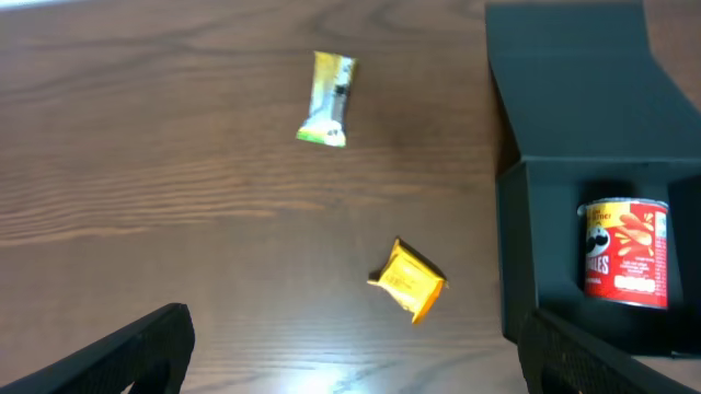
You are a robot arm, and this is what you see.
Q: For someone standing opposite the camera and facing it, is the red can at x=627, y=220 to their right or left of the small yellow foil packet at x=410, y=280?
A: left
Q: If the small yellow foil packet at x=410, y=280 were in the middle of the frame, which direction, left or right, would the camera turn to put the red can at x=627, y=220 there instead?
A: right
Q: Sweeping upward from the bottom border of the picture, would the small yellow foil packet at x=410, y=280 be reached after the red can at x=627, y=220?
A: no
